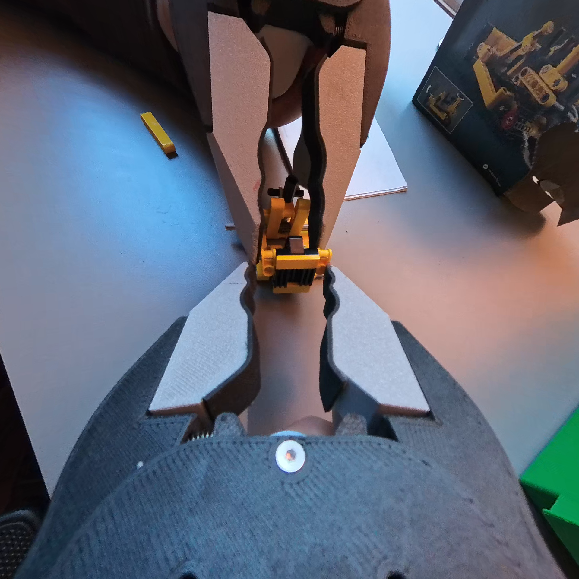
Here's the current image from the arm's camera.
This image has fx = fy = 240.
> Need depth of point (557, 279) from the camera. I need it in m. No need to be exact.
0.22 metres
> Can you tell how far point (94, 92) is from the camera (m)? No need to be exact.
0.19 metres
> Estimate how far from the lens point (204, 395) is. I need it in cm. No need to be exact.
7 centimetres
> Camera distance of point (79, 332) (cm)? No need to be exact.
14 centimetres
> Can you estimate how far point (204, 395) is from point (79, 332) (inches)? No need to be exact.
5 inches
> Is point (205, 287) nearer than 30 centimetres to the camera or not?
Yes
